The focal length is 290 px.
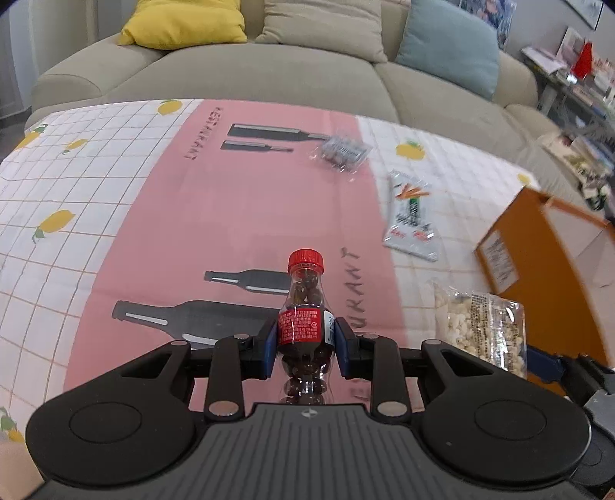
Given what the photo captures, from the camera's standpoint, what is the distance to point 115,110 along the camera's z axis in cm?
40.5

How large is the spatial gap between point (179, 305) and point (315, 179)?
8.57 inches

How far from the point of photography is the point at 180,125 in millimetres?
385

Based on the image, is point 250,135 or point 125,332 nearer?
point 125,332

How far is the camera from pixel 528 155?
606mm

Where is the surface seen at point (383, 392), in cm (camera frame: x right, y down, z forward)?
(1.9, 3.5, 6.6)

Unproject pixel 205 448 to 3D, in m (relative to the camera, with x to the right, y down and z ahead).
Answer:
(-0.021, 0.039, 0.046)

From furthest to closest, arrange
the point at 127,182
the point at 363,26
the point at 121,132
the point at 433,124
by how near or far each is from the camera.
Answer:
the point at 363,26 > the point at 433,124 > the point at 121,132 > the point at 127,182

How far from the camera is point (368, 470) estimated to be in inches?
1.65

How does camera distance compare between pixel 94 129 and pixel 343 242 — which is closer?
pixel 343 242

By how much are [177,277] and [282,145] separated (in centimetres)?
24.1

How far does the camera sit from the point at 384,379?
0.07m

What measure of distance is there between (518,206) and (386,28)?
3.328 feet

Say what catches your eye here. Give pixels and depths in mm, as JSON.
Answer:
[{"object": "pink-and-checked bench", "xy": [238, 215], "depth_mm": 291}]

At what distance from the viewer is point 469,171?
449mm

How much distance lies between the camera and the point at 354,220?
1.028ft

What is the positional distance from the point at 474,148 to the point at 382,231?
1.377ft

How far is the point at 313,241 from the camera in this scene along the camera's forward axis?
11.22 inches
